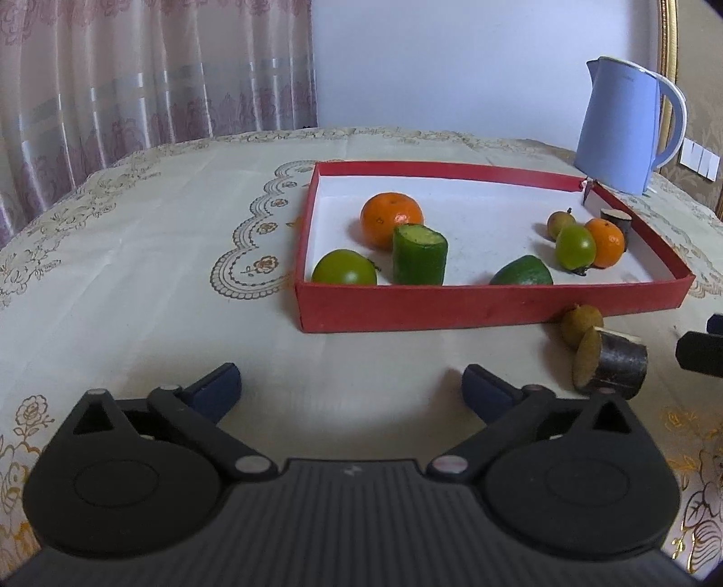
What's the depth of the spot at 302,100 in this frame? About 1153 millimetres from the camera.
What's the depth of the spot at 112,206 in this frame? About 329 millimetres from the camera.
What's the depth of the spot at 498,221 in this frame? About 277 millimetres from the camera.
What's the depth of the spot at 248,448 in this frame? About 66 millimetres from the camera.
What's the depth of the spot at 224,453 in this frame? About 63 millimetres from the camera.
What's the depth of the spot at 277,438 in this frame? About 127 millimetres from the camera.
